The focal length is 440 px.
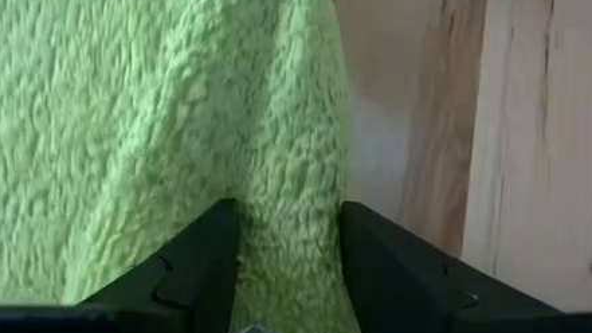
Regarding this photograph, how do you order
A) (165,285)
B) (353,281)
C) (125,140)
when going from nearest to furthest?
1. (165,285)
2. (353,281)
3. (125,140)

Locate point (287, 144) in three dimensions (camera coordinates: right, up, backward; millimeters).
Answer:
(-2, 6, -109)

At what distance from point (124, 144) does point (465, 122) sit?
0.309 feet

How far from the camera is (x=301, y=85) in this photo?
0.111m

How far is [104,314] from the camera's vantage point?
3.5 cm

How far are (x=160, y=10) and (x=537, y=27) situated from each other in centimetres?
11.0

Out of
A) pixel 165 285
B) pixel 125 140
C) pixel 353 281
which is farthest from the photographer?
pixel 125 140

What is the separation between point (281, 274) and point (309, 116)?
1.55 inches

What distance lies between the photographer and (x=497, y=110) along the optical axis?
0.120m

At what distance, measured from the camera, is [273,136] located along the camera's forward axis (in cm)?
11.0

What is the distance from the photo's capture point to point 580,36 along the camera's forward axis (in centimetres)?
12.5

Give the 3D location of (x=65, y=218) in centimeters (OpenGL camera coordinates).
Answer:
(-6.9, -1.6, -12.5)

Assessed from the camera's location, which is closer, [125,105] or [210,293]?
[210,293]

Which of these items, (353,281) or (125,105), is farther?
(125,105)

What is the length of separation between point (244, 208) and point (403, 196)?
0.132 ft

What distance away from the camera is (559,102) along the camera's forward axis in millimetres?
120

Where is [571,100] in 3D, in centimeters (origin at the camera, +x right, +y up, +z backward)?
(7.2, 1.8, -12.0)

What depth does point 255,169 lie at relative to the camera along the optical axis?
4.33 inches

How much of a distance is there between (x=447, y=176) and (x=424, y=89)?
0.081ft

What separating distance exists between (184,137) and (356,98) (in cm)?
4.8

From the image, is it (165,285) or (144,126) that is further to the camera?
(144,126)

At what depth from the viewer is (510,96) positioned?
12.1 centimetres

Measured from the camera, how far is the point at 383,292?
0.270 ft
